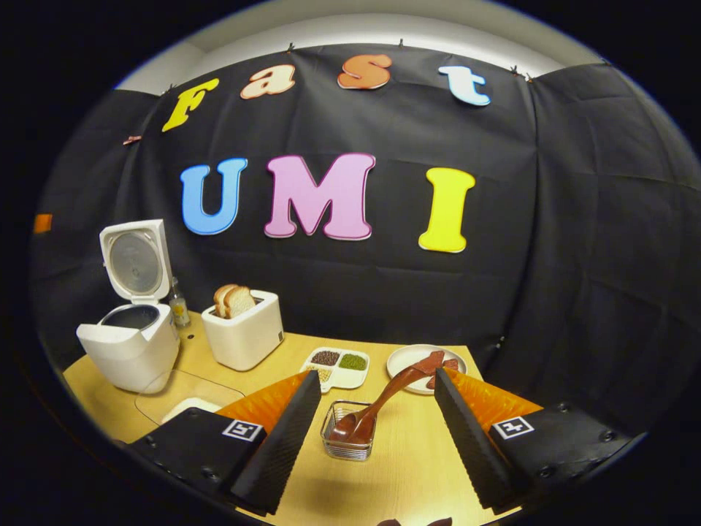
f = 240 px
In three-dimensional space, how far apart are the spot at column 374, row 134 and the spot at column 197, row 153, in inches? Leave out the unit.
27.6
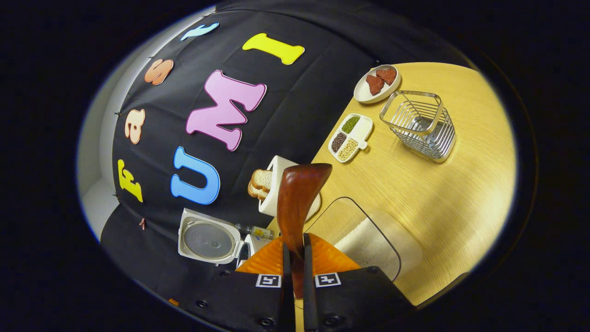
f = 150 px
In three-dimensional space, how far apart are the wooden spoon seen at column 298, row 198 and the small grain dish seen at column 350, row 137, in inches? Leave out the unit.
14.5
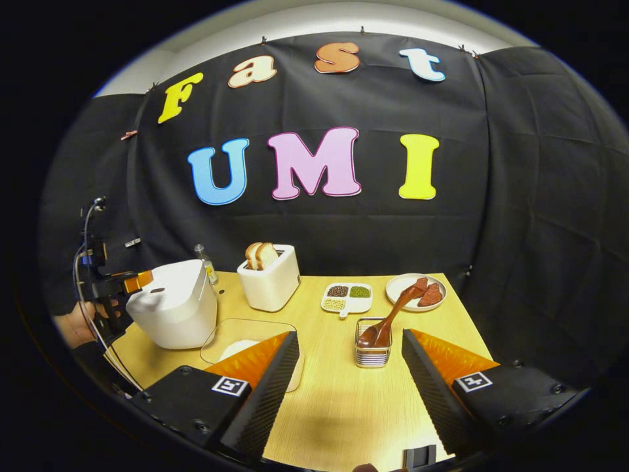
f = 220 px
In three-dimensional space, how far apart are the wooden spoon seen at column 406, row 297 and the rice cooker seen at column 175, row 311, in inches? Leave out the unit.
20.0
